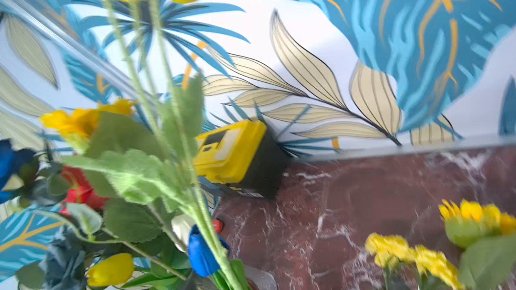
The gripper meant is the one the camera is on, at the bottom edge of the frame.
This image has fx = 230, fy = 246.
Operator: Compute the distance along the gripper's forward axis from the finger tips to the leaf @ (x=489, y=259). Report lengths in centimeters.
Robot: 12.2 centimeters.
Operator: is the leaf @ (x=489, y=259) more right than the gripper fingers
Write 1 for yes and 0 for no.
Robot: 1
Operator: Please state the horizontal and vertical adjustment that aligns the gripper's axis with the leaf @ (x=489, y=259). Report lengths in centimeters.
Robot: 22.2 centimeters right and 12.0 centimeters down.
